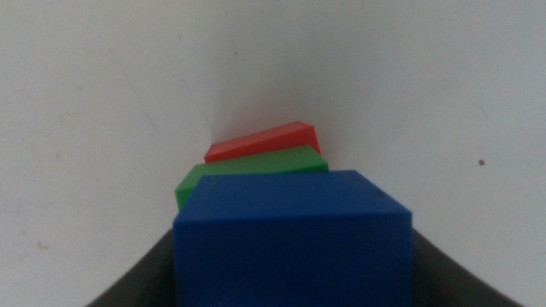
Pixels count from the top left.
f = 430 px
How far off is pixel (x=301, y=155) from whoever took this picture? 7.5 inches
I need to know which of pixel (x=416, y=187) and the small matte dark blue cube at pixel (x=293, y=244) is farther from the camera. Pixel (x=416, y=187)
Tell me the distance between the small matte dark blue cube at pixel (x=293, y=244) and pixel (x=254, y=182). 1.8 inches
Is the separation between pixel (x=440, y=70) and the camera under 5.6 inches? True or false? False
From this vantage point, how far off is pixel (x=335, y=103)? 9.2 inches
Calculate the distance from pixel (x=416, y=187) to the bright red cube at pixel (x=260, y=142). 3.7 inches
